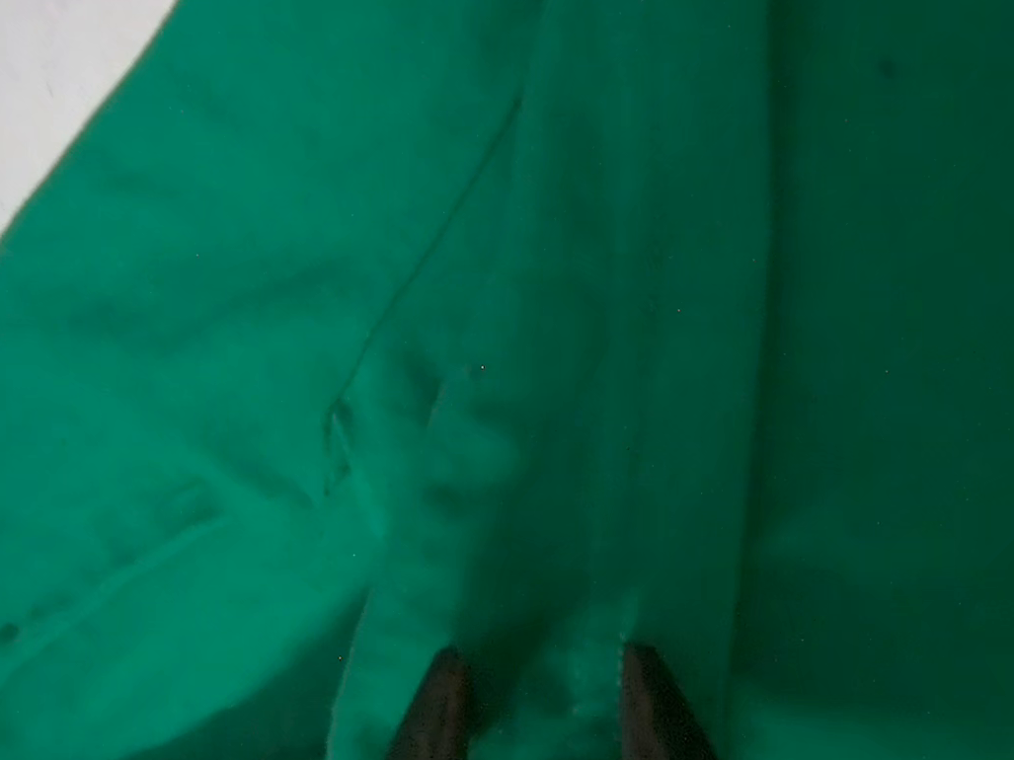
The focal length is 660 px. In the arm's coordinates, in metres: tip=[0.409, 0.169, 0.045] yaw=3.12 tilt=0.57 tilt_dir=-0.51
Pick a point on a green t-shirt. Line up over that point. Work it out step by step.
Green t-shirt: at (782, 211)
Going straight down, the gripper lands at: (544, 665)
Offset right in the picture ≈ 0.027 m
Offset up in the picture ≈ 0.062 m
Picture right, in the arm's axes = (cos(yaw), sin(yaw)) = (cos(3.12), sin(3.12)) = (-1.000, 0.022)
Picture up, in the arm's axes = (-sin(yaw), cos(yaw)) = (-0.022, -1.000)
Move = offset right × picture right + offset up × picture up = 0.027 × (-1.000, 0.022) + 0.062 × (-0.022, -1.000) = (-0.028, -0.061) m
New position = tip + move = (0.409, 0.169) + (-0.028, -0.061) = (0.381, 0.108) m
Distance to move = √((-0.028)² + (-0.061)²) = 0.067 m
Lined up to begin with (within 0.02 m)? 0.067 ≥ 0.02, so no
